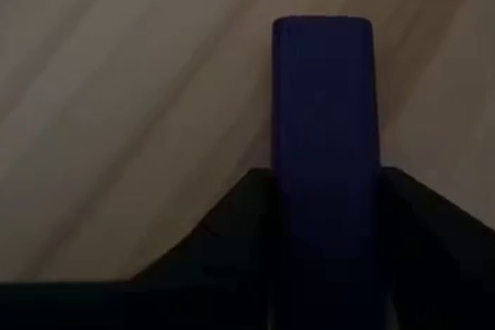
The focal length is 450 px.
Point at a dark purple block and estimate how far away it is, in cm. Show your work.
Position in the image: (326, 154)
Edges: (279, 188), (378, 187)
Span in pixels = √((378 - 279)² + (188 - 187)²) = 99 px
Real span ≈ 2.1 cm
Distance = focal length · real span / span in pixels = 450 · 2.1 / 99 = 9.5 cm
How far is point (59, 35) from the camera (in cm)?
10.3
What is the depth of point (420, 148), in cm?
10.1
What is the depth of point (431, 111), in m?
0.10
